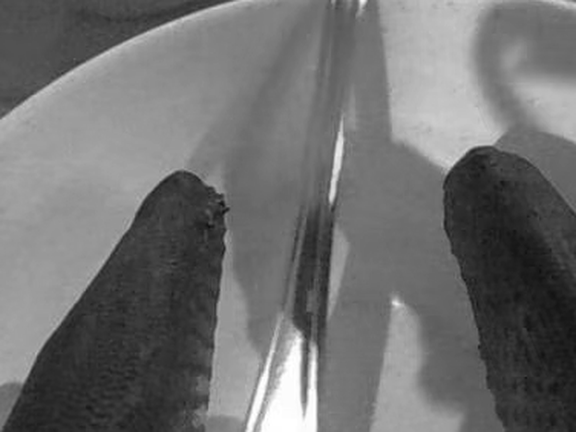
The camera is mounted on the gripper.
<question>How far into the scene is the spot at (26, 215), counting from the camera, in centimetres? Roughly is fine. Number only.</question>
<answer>12</answer>
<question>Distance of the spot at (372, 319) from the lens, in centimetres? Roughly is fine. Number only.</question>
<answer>13</answer>
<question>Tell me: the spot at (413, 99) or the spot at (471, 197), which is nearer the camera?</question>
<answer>spot at (471, 197)</answer>
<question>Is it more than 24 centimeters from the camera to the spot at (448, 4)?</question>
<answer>No</answer>
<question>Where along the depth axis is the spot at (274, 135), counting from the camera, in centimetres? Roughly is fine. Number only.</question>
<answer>13</answer>
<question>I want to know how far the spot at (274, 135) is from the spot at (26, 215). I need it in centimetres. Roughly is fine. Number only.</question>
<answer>5</answer>
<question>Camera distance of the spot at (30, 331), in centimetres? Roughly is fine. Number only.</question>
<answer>12</answer>
